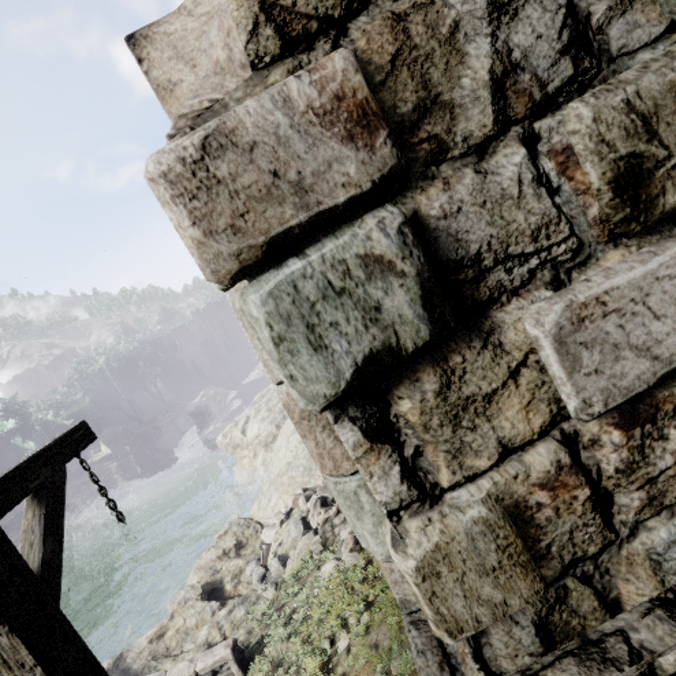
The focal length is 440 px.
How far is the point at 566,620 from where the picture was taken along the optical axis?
2.08 meters

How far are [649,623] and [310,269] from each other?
213 cm

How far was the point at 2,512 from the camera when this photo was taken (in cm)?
244

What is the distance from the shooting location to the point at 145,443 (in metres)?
47.9

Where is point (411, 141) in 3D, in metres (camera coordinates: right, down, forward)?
(0.29, -0.77, 1.66)

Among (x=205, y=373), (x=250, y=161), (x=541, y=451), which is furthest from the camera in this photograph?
(x=205, y=373)

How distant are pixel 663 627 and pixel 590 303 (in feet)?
4.73

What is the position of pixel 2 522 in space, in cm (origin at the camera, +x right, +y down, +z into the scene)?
(-3013, 1638, 3997)

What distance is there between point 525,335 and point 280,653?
8035 millimetres

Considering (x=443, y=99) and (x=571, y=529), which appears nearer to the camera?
(x=443, y=99)

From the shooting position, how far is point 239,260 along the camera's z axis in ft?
5.36

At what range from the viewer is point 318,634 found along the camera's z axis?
7271 mm

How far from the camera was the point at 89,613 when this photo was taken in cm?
1806

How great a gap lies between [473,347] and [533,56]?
1.15 meters

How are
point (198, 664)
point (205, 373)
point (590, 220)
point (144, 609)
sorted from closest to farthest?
1. point (590, 220)
2. point (198, 664)
3. point (144, 609)
4. point (205, 373)

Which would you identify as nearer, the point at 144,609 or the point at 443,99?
the point at 443,99

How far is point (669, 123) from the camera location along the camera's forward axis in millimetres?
1647

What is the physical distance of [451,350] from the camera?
5.96 ft

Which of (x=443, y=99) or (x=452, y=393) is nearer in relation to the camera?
(x=443, y=99)

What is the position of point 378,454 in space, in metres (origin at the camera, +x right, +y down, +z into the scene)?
(0.17, 0.48, 1.88)

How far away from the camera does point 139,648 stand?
10.1 m

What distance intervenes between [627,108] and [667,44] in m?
0.33

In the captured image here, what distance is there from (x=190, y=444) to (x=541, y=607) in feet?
134
